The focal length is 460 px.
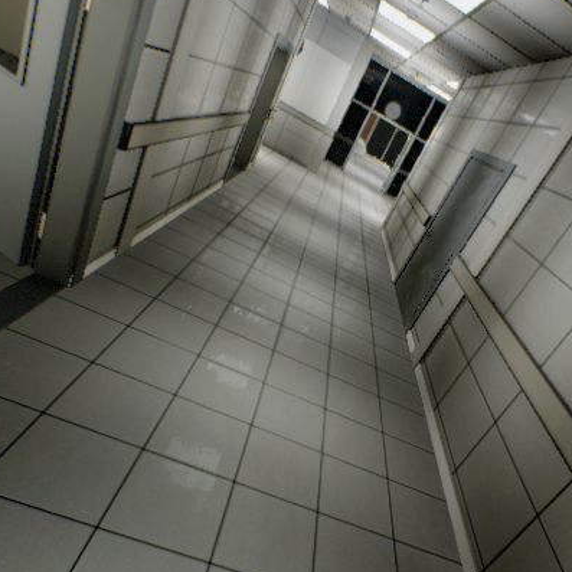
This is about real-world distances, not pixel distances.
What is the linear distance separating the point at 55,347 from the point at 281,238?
13.3ft

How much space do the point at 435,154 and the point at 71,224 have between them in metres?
6.96

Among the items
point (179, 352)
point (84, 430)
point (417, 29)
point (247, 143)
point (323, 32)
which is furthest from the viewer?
point (323, 32)

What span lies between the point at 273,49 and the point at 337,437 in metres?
5.54

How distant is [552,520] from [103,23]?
11.5 ft

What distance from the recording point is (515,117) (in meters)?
5.38

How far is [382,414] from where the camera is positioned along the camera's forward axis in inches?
144

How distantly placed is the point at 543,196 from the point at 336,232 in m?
4.69

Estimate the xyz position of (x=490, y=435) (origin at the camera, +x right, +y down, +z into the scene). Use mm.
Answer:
(1402, 1026, 2876)

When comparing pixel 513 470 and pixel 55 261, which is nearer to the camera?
pixel 513 470

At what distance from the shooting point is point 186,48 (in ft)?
12.1

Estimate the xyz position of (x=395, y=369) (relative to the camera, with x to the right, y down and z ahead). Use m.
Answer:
(1.12, 0.86, 4.49)

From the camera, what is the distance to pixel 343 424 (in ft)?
10.8

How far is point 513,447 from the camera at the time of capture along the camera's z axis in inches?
102

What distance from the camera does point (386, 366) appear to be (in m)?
4.46

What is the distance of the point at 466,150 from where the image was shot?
22.1 ft

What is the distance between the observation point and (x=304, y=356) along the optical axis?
3964 mm

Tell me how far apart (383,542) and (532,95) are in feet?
16.5

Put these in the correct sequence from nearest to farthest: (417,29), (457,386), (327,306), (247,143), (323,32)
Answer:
(457,386) < (327,306) < (417,29) < (247,143) < (323,32)

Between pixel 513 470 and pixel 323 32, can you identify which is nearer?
pixel 513 470

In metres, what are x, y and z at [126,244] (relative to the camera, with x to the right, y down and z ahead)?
(-1.31, -0.31, 4.23)

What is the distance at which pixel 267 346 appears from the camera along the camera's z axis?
12.7 feet

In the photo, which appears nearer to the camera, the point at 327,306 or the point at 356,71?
the point at 327,306
